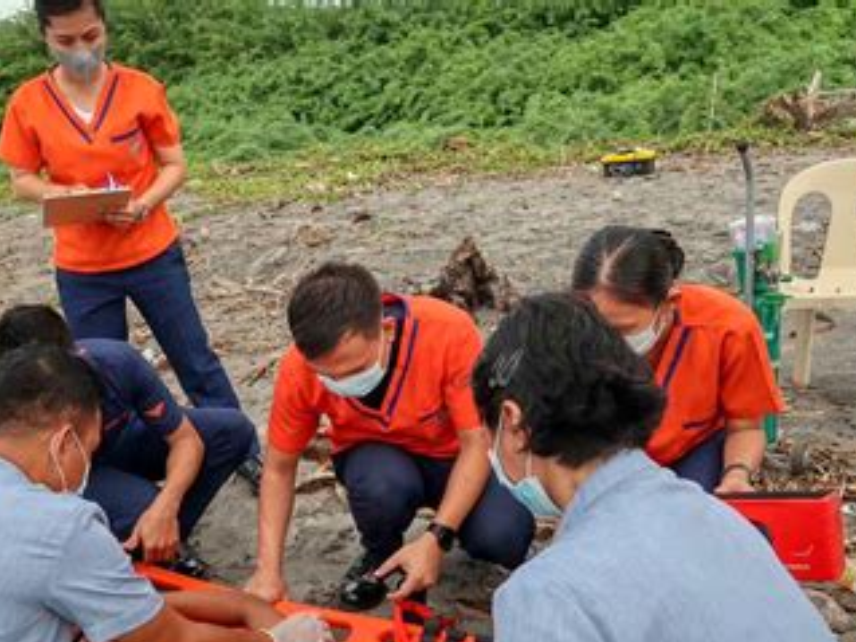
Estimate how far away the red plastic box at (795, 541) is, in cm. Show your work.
Edges: (723, 498), (841, 498)
True size ≈ 28.7 cm
Size in the image = 841 − 723 = 118 px
Focal length ≈ 1100 px
Distance from the camera = focal length × true size ÷ size in the image = 1100 × 28.7 ÷ 118 = 267.5 cm
